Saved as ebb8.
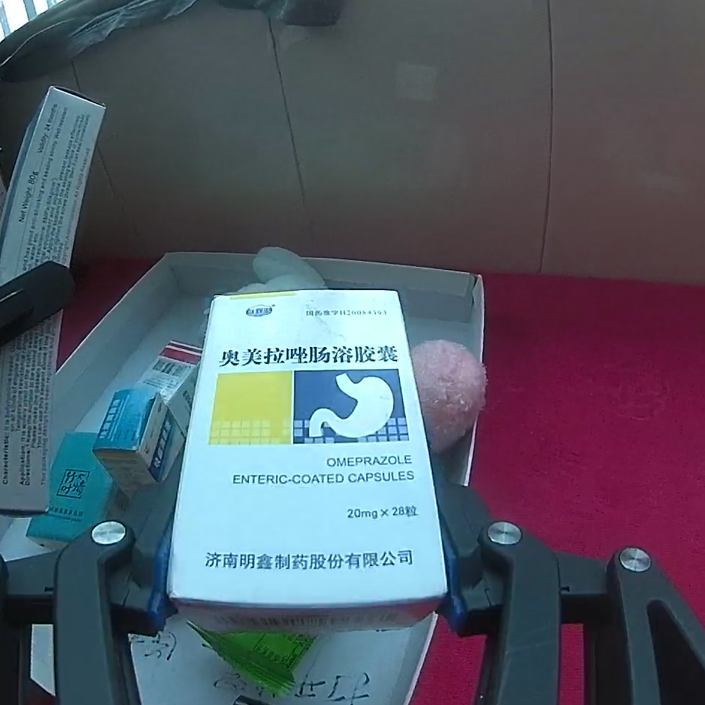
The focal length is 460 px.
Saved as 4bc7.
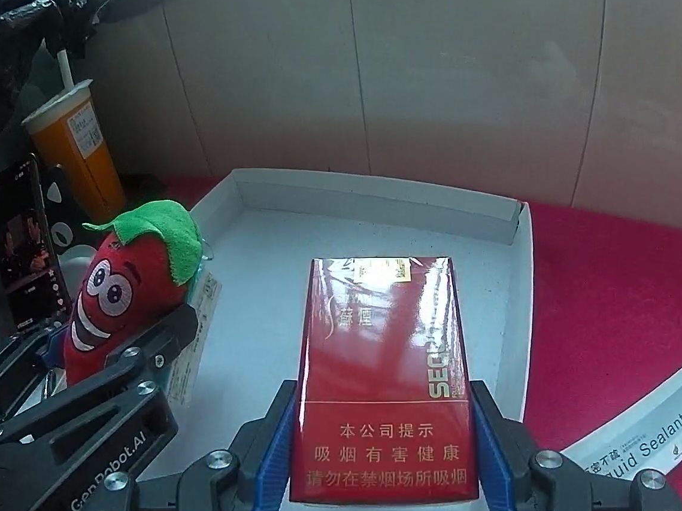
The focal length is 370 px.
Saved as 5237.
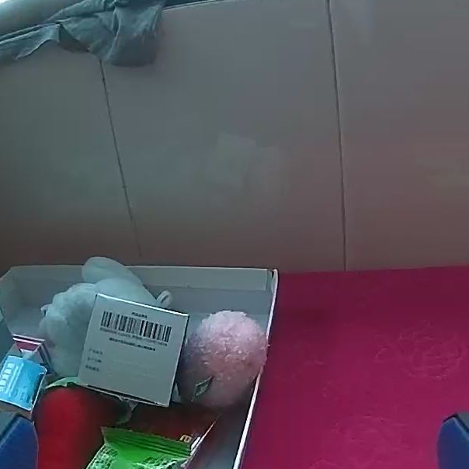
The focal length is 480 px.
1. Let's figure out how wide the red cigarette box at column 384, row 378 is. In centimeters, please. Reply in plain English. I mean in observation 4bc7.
To fit around the red cigarette box at column 384, row 378, the fingers should spread 5.2 cm.
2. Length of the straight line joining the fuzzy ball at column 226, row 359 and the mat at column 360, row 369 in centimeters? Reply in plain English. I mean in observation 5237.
The real-world distance between the fuzzy ball at column 226, row 359 and the mat at column 360, row 369 is approximately 11.6 cm.
